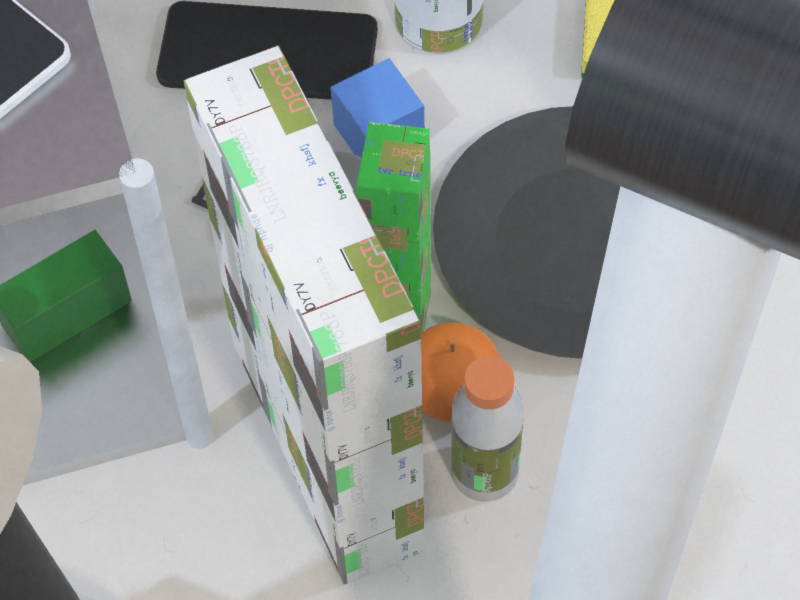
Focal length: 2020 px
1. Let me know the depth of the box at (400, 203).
122 cm
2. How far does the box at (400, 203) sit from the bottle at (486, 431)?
15 cm
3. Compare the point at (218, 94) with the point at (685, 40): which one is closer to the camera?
the point at (685, 40)
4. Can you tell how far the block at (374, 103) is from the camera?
142 cm
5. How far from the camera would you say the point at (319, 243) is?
106 cm
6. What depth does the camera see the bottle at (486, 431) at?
124 cm
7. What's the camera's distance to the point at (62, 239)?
141 cm
